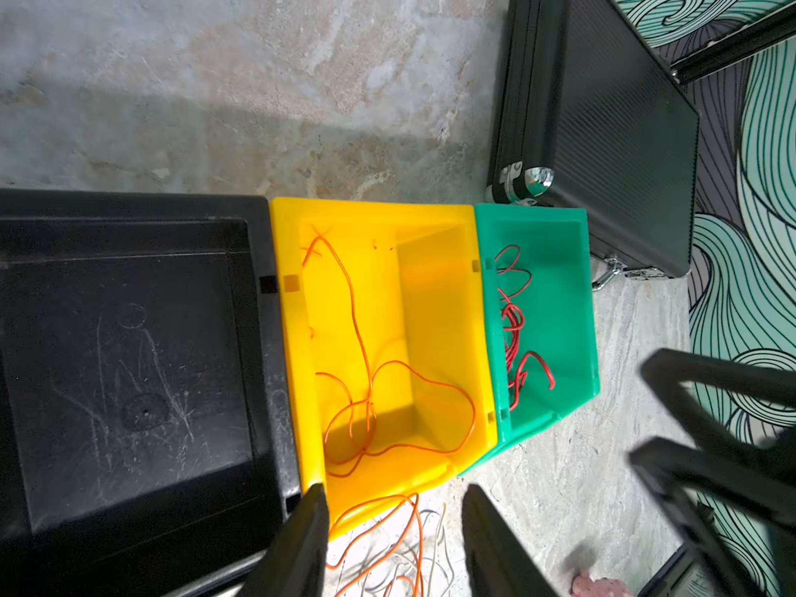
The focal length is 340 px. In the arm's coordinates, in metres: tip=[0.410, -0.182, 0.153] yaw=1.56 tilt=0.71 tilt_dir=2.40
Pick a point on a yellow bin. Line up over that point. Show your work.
Yellow bin: at (406, 249)
Where the gripper would land: (318, 434)
Error right in the image ≈ 0.085 m
Error up in the image ≈ 0.096 m
Image right, in the arm's axes = (cos(yaw), sin(yaw)) = (cos(1.56), sin(1.56)) = (0.011, 1.000)
Image up, in the arm's axes = (-sin(yaw), cos(yaw)) = (-1.000, 0.011)
Move = error right * image right + error up * image up = 0.085 * (0.011, 1.000) + 0.096 * (-1.000, 0.011) = (-0.095, 0.086) m
Goal = tip + move = (0.410, -0.182) + (-0.095, 0.086) = (0.315, -0.096) m
Distance to move = sqrt((-0.095)^2 + 0.086^2) = 0.128 m
Lined up already (within 0.02 m)? 0.128 >= 0.02, so no
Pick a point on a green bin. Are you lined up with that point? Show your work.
Green bin: at (555, 259)
Where the gripper would land: (318, 434)
Error right in the image ≈ 0.210 m
Error up in the image ≈ 0.094 m
Image right, in the arm's axes = (cos(yaw), sin(yaw)) = (cos(1.56), sin(1.56)) = (0.011, 1.000)
Image up, in the arm's axes = (-sin(yaw), cos(yaw)) = (-1.000, 0.011)
Move = error right * image right + error up * image up = 0.210 * (0.011, 1.000) + 0.094 * (-1.000, 0.011) = (-0.092, 0.211) m
Goal = tip + move = (0.410, -0.182) + (-0.092, 0.211) = (0.318, 0.029) m
Distance to move = sqrt((-0.092)^2 + 0.211^2) = 0.230 m
Lined up (within 0.02 m)? 0.230 >= 0.02, so no
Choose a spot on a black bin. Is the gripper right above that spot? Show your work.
Black bin: at (110, 467)
Where the gripper would land: (318, 434)
Error right in the image ≈ -0.085 m
Error up in the image ≈ -0.022 m
Image right, in the arm's axes = (cos(yaw), sin(yaw)) = (cos(1.56), sin(1.56)) = (0.011, 1.000)
Image up, in the arm's axes = (-sin(yaw), cos(yaw)) = (-1.000, 0.011)
Move = error right * image right + error up * image up = -0.085 * (0.011, 1.000) + (-0.022) * (-1.000, 0.011) = (0.021, -0.085) m
Goal = tip + move = (0.410, -0.182) + (0.021, -0.085) = (0.431, -0.267) m
Distance to move = sqrt(0.021^2 + (-0.085)^2) = 0.088 m
Lined up (within 0.02 m)? 0.088 >= 0.02, so no
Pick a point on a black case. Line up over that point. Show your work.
Black case: at (595, 117)
Where the gripper would land: (318, 434)
Error right in the image ≈ 0.254 m
Error up in the image ≈ 0.216 m
Image right, in the arm's axes = (cos(yaw), sin(yaw)) = (cos(1.56), sin(1.56)) = (0.011, 1.000)
Image up, in the arm's axes = (-sin(yaw), cos(yaw)) = (-1.000, 0.011)
Move = error right * image right + error up * image up = 0.254 * (0.011, 1.000) + 0.216 * (-1.000, 0.011) = (-0.213, 0.256) m
Goal = tip + move = (0.410, -0.182) + (-0.213, 0.256) = (0.197, 0.074) m
Distance to move = sqrt((-0.213)^2 + 0.256^2) = 0.333 m
Lined up already (within 0.02 m)? 0.333 >= 0.02, so no
